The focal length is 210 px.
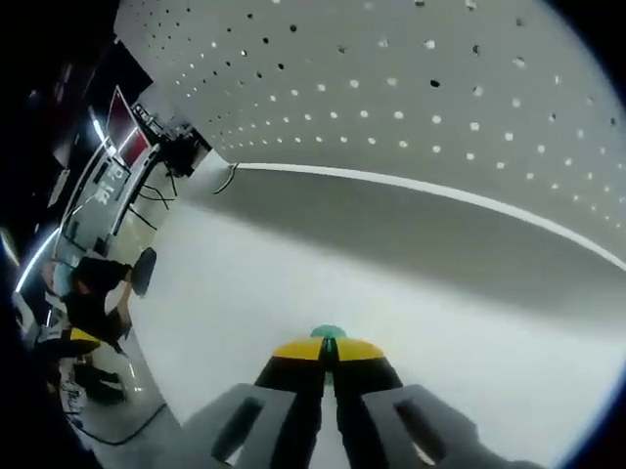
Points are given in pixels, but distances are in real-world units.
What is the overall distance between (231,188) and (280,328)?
226 millimetres

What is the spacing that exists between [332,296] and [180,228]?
12.24 inches

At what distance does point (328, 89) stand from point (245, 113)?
0.347 ft

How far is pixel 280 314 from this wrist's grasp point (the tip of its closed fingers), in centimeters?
6.2

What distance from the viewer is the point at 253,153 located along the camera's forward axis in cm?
24.5

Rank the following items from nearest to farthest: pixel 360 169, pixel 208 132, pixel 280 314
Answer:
pixel 280 314 → pixel 360 169 → pixel 208 132

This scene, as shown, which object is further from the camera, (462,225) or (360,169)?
(360,169)

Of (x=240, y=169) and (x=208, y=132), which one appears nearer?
(x=208, y=132)

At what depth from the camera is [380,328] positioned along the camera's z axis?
13.2 cm

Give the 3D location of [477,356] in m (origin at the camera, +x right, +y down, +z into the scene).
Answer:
(0.103, 0.079, 0.095)

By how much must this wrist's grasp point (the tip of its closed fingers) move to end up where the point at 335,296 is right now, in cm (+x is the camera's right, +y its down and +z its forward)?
(-0.3, -1.2, 2.7)

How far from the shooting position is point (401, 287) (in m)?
0.14

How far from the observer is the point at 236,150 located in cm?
25.8

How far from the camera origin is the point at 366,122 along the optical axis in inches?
5.22

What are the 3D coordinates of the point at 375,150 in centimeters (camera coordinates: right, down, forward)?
(4.1, -7.3, 15.6)

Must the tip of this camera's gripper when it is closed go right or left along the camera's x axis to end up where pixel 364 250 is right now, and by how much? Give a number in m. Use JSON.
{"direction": "right", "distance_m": 0.020}

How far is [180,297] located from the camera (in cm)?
22.4

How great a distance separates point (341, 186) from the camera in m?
0.20

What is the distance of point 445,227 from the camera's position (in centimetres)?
14.6

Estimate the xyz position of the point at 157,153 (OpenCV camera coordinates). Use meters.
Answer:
(-0.461, -0.237, 0.390)

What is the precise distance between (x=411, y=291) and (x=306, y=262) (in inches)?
3.54

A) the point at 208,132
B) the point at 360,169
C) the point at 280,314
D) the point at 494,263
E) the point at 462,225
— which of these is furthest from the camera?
the point at 208,132

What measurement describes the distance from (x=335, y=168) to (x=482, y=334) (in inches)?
8.14

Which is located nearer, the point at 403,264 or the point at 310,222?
the point at 403,264

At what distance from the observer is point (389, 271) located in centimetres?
14.9

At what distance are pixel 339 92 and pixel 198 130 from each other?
24.7 centimetres

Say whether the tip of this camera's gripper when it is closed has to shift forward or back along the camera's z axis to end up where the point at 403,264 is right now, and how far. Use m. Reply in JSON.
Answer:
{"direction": "forward", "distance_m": 0.019}
